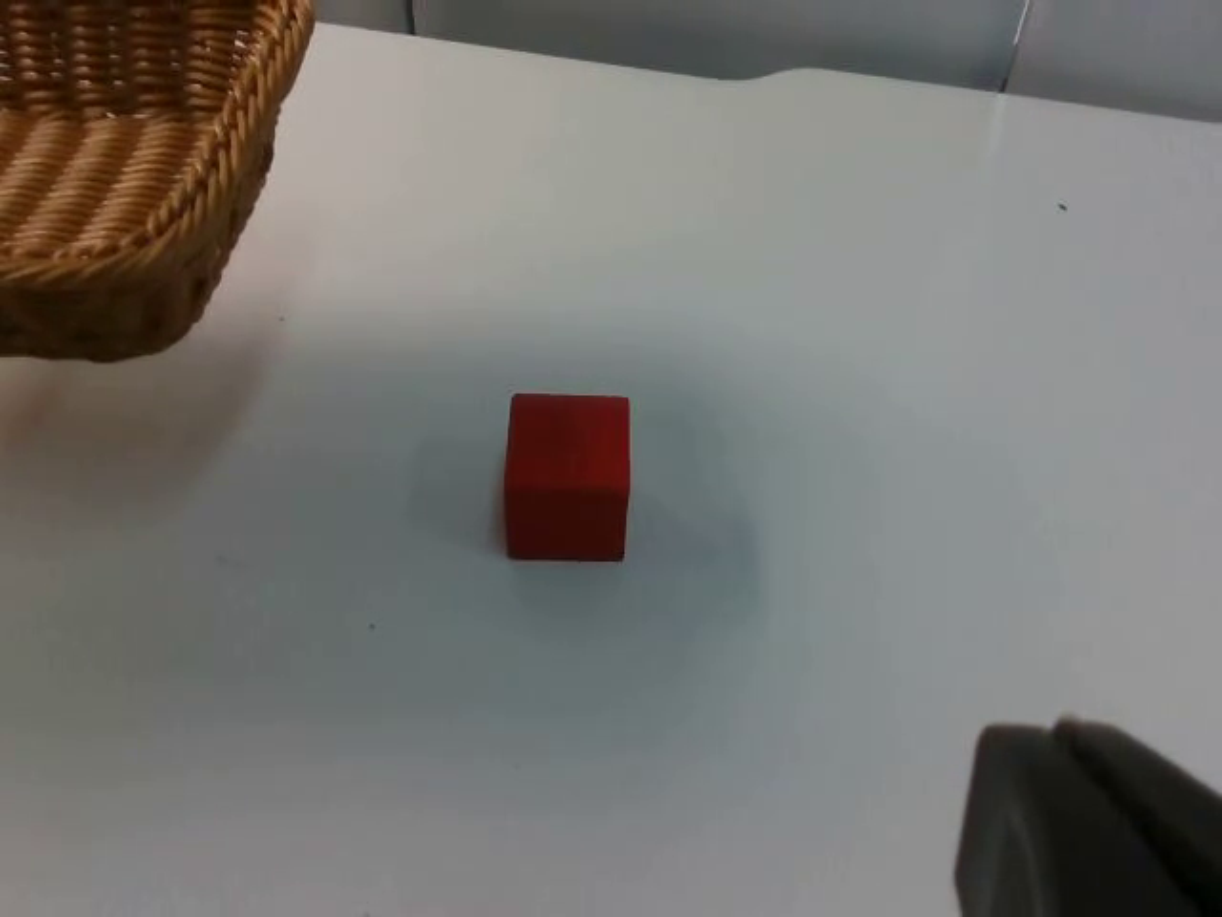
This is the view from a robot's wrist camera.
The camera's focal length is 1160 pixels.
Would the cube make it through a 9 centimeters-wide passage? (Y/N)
Y

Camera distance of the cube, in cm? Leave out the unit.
44.6

